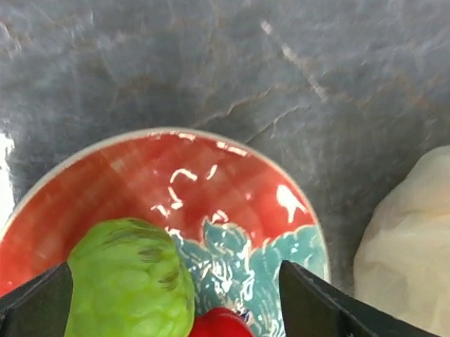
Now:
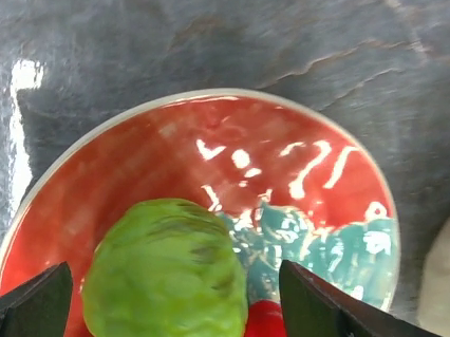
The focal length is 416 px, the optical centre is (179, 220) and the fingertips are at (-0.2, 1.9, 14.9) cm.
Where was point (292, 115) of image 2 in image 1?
[220, 147]
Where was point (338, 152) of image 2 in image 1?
[263, 175]
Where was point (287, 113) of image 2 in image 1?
[216, 145]
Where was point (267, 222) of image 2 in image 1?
[212, 238]
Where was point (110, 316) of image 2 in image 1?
[76, 313]
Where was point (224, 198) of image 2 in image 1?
[171, 219]
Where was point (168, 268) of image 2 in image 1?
[121, 268]
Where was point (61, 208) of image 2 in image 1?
[33, 235]
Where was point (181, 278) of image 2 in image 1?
[131, 274]
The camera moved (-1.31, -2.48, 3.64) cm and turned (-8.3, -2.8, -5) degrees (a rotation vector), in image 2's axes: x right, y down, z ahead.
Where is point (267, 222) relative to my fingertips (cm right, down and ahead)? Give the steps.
Match in image 1: (212, 238)
Lens distortion: small
With the camera's turn undone = (212, 238) rotated by (8.3, 2.8, 5) degrees = (234, 181)
Disparity in y = 181 - 222 = -41 px
Pixels from centre = 181 - 220 = -39 px
Depth = (focal length · move down - pixels from centre · move ahead) / disparity = (416 · (-2.48) - (-39) · 3.64) / (-41) = (-1031.68 - (-141.96)) / (-41) = -889.72 / (-41) = 21.7 cm
Right of the camera = (x - centre x) · depth / focal length = (267 - 179) · 21.7 / 416 = 4.6 cm
Down from the camera = (y - centre y) · depth / focal length = (222 - 220) · 21.7 / 416 = 0.1 cm
From the fingertips = (right, down, depth) - fingertips = (4.6, 0.1, 21.7) - (-0.2, 1.9, 14.9) = (4.8, -1.8, 6.8) cm
Is that point where the fingertips would close? no
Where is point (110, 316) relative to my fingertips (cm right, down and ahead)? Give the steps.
Match in image 1: (76, 313)
Lens distortion: small
With the camera's turn undone = (76, 313) rotated by (8.3, 2.8, 5) degrees = (94, 243)
Disparity in y = 243 - 316 = -73 px
Pixels from centre = 243 - 220 = 23 px
Depth = (focal length · move down - pixels from centre · move ahead) / disparity = (416 · (-2.48) - 23 · 3.64) / (-73) = (-1031.68 - 83.72) / (-73) = -1115.4 / (-73) = 15.3 cm
Right of the camera = (x - centre x) · depth / focal length = (110 - 179) · 15.3 / 416 = -2.5 cm
Down from the camera = (y - centre y) · depth / focal length = (316 - 220) · 15.3 / 416 = 3.5 cm
From the fingertips = (right, down, depth) - fingertips = (-2.5, 3.5, 15.3) - (-0.2, 1.9, 14.9) = (-2.3, 1.6, 0.4) cm
Is that point where the fingertips would close? maybe
